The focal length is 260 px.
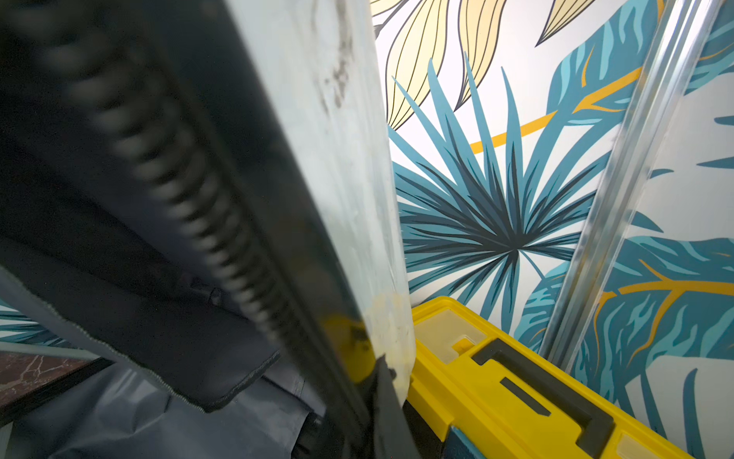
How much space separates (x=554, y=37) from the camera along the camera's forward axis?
350 mm

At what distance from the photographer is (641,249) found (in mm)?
373

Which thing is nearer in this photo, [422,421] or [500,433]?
[500,433]

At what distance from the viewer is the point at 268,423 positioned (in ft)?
0.916

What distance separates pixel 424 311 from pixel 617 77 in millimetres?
403

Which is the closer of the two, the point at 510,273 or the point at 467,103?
the point at 467,103

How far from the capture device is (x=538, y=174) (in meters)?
0.410

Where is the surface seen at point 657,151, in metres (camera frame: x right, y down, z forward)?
(0.386, -0.096, 0.357)

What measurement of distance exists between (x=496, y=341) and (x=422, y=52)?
1.279ft

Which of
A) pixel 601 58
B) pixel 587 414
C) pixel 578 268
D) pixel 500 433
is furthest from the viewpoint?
pixel 578 268

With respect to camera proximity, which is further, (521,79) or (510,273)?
(510,273)

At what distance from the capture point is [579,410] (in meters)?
0.289

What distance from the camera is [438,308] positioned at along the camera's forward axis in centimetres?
42.9

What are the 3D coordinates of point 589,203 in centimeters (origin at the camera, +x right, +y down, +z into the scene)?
(34.9, -3.8, 42.0)

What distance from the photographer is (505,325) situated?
50.0 cm

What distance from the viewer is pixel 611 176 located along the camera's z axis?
0.386m

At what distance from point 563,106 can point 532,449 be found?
396mm

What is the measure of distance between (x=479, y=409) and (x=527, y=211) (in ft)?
0.952

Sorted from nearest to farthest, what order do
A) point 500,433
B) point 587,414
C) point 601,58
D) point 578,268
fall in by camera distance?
point 500,433 → point 587,414 → point 601,58 → point 578,268

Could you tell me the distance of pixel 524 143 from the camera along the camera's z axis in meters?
0.397

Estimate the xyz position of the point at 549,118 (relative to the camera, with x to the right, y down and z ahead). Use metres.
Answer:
(0.263, -0.150, 0.384)

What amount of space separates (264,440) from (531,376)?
0.315 metres

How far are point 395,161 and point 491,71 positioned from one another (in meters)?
0.172
